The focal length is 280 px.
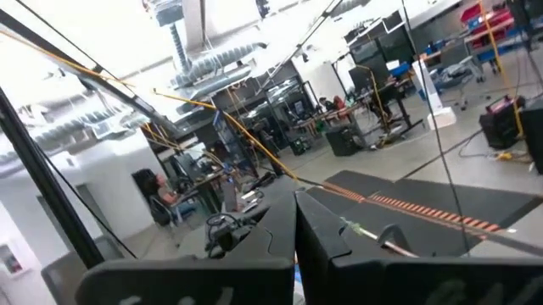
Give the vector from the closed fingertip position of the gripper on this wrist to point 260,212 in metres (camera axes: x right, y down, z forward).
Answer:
(-0.042, 0.245, 1.150)

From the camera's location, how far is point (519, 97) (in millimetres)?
2779

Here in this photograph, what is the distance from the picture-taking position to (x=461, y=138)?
139.86 inches

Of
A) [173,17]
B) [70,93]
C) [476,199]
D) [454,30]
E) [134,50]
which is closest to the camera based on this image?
[476,199]

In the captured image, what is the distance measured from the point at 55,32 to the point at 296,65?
4.41 metres

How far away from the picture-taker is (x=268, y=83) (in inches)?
219.38

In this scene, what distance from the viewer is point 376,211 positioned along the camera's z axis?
2.80 m

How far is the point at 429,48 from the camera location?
548.3 centimetres

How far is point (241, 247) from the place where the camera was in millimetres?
62

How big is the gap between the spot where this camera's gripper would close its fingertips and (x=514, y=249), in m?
2.16

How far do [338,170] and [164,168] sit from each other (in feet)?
10.35

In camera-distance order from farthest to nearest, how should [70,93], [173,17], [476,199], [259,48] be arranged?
[259,48], [70,93], [173,17], [476,199]

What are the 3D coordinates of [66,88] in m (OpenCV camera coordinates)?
(-2.694, -0.882, 3.676)

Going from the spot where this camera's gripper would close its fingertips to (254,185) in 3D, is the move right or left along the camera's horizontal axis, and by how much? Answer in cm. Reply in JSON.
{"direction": "left", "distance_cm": 9.7}

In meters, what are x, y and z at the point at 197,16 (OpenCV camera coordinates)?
(-0.952, -1.864, 3.725)

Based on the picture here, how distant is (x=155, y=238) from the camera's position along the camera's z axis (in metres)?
5.05

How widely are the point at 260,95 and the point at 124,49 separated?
2.81 metres

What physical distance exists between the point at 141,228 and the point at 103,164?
4.386ft

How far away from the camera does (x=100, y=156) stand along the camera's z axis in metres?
4.99

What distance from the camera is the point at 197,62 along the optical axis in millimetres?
4442

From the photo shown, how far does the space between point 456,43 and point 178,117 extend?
5287 mm

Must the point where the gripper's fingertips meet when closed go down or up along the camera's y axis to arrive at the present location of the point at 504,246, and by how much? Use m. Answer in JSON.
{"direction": "down", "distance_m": 0.543}

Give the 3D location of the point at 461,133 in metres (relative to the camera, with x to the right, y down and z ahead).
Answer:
(2.613, -0.280, 3.690)

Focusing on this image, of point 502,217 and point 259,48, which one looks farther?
point 259,48

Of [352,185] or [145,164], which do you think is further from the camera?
[145,164]

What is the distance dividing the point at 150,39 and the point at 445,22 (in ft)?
18.30

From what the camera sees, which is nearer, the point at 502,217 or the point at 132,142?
the point at 502,217
